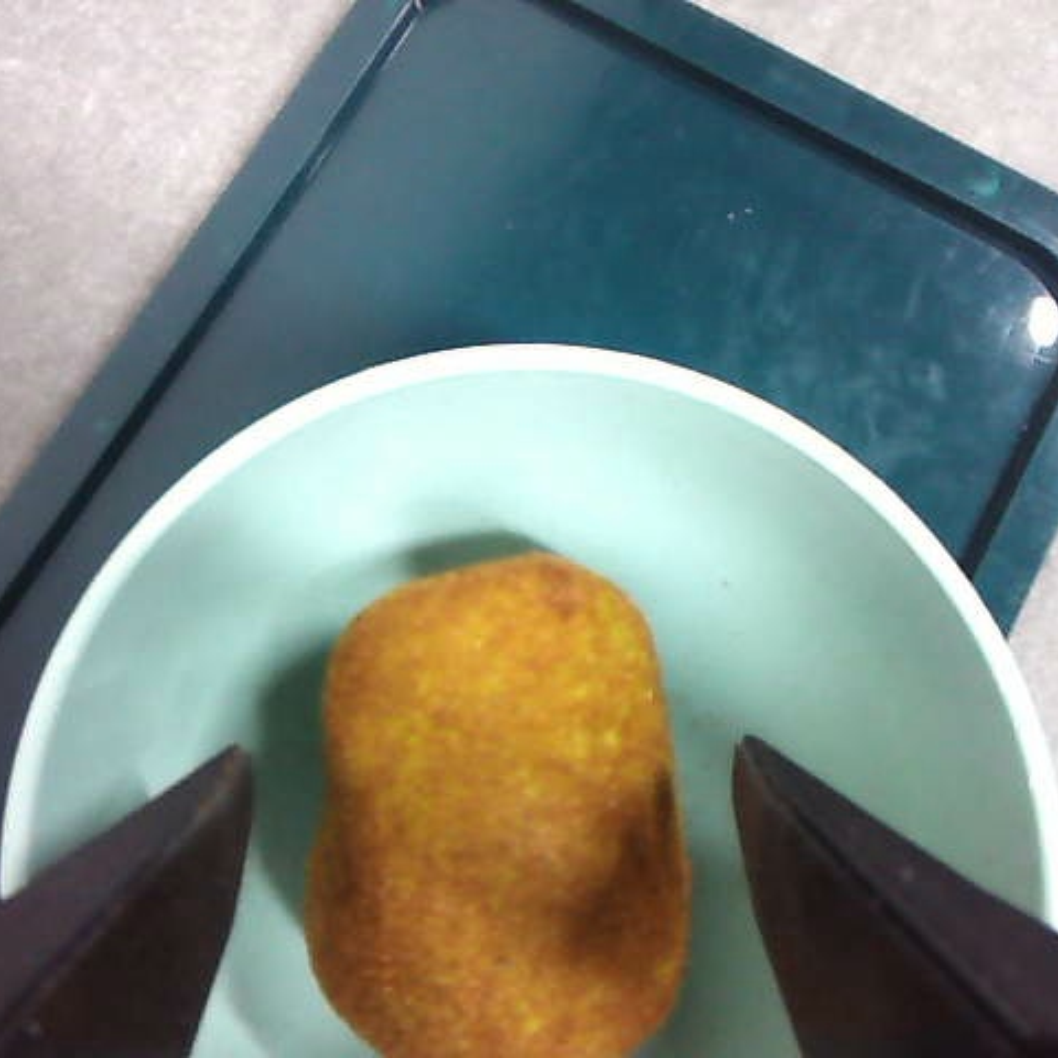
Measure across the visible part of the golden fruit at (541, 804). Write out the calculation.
Physical size ≈ 5.0 cm
Edge pixels: (322, 804), (682, 804)
Apparent size = 682 - 322 = 360 px
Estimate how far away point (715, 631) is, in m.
0.161
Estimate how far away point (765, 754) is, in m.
0.115
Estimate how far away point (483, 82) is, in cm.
19.8
